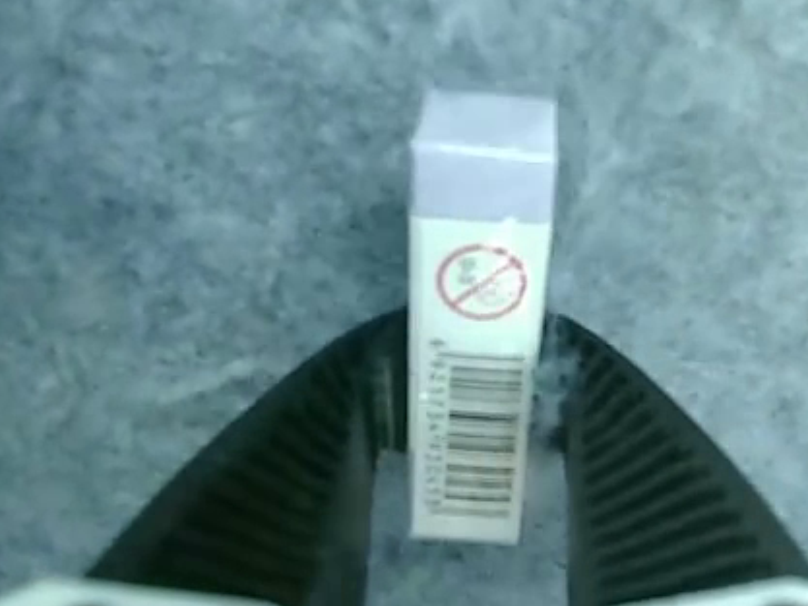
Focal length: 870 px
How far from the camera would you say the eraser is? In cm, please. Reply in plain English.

The picture puts the eraser at a depth of 9.8 cm.

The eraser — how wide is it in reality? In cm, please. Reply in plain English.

The width of the eraser is 1.6 cm.

